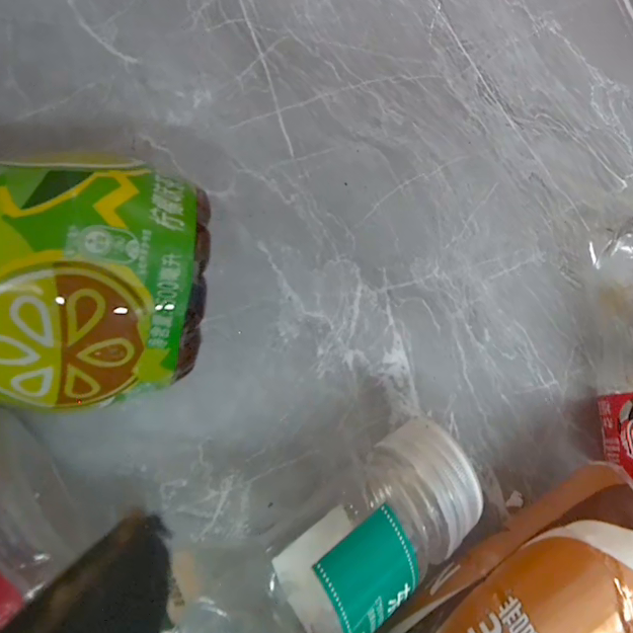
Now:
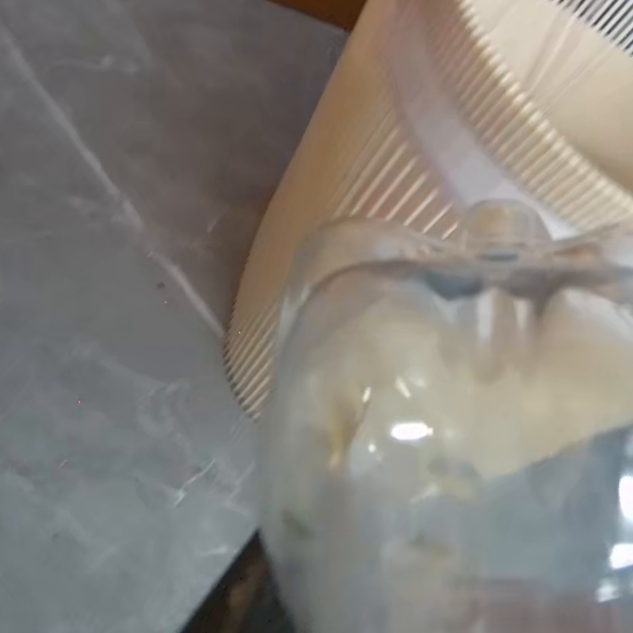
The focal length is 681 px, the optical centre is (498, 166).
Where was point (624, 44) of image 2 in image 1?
out of view
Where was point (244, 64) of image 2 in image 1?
out of view
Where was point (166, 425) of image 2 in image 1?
[612, 118]
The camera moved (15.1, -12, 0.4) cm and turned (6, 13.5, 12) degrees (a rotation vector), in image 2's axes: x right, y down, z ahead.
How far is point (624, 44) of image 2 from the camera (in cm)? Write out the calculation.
Match in image 1: out of view, so can't triangulate
Depth ≈ 43.6 cm
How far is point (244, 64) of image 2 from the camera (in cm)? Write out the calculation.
Match in image 1: out of view, so can't triangulate
Depth ≈ 51.6 cm
